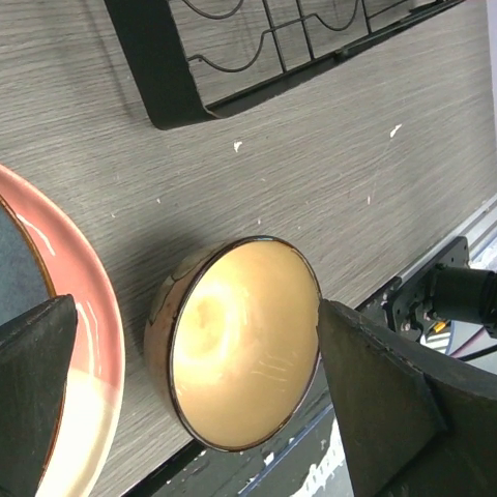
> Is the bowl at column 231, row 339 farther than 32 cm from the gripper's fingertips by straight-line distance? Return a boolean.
False
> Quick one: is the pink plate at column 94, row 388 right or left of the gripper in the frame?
Left
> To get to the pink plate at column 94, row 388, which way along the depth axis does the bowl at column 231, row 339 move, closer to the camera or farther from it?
Closer
